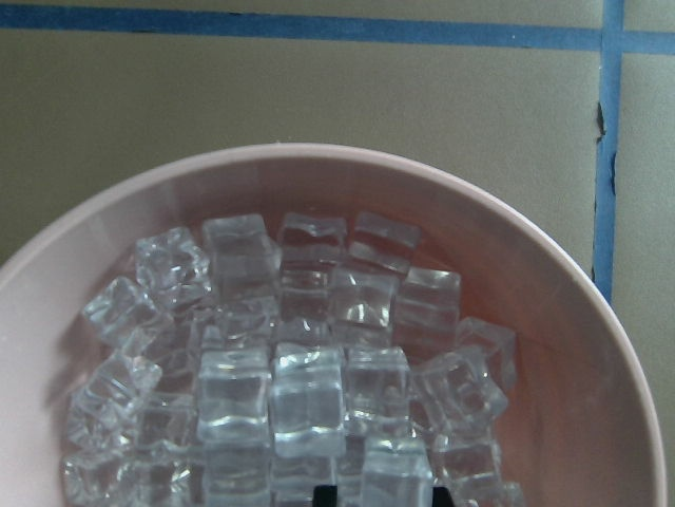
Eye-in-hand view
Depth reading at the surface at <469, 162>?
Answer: Its depth is about 8.9in.
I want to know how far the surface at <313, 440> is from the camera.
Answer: 6.3in from the camera.
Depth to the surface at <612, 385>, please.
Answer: 5.5in from the camera.
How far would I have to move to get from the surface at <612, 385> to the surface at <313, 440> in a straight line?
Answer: Best guess: 3.6in.
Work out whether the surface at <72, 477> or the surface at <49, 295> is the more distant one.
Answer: The surface at <72, 477> is the more distant one.
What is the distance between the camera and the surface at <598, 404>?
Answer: Maybe 5.8in.
